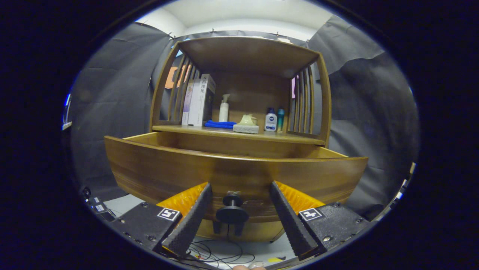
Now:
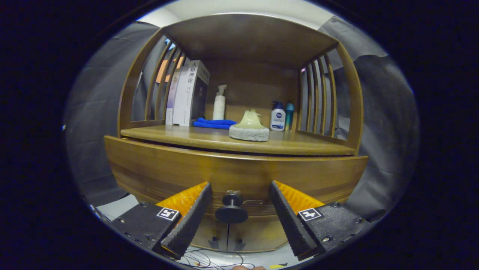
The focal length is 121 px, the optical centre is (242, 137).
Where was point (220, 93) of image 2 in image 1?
[225, 100]
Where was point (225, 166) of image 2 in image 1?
moved
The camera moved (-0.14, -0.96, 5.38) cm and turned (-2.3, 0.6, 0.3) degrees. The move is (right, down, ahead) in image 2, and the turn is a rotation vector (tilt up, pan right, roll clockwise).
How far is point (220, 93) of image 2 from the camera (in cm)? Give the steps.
In image 1: (225, 100)
Lens distortion: too large to triangulate
Depth ≈ 47.0 cm
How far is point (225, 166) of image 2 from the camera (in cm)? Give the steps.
In image 1: it moved, so can't triangulate
Depth ≈ 13.7 cm
